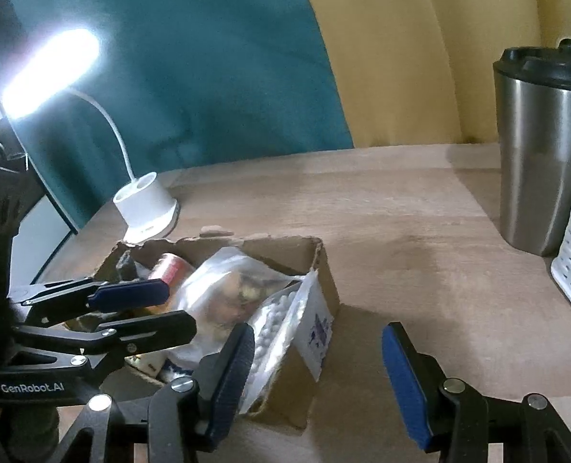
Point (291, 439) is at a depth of 16.0 cm.
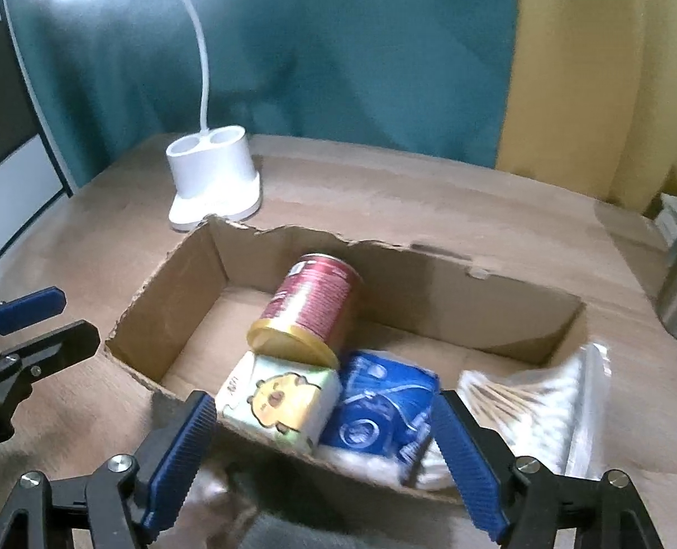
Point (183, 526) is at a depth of 14.2 cm.
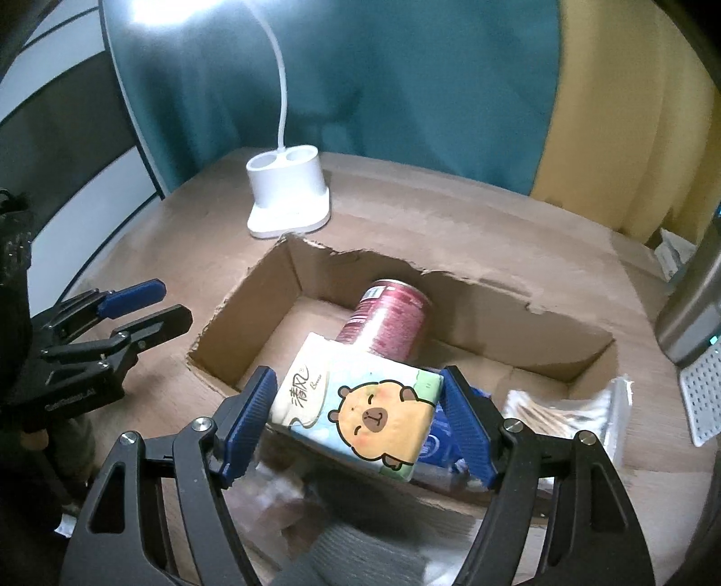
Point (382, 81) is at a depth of 30.1 cm.
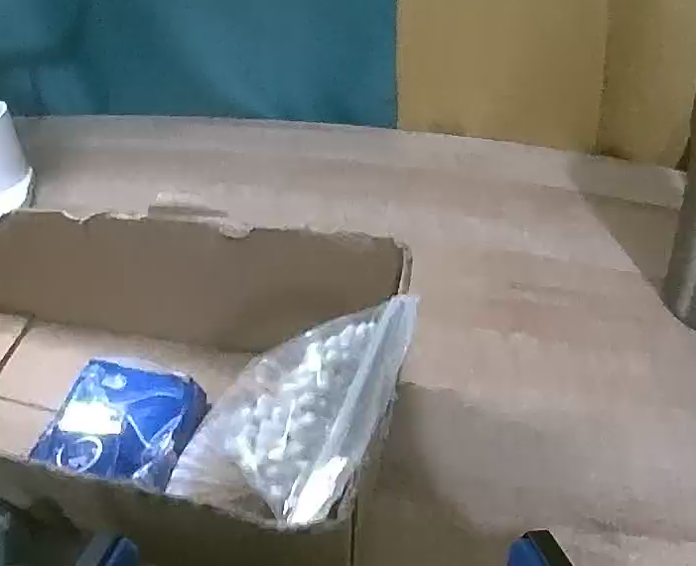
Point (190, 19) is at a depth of 46.9 cm.
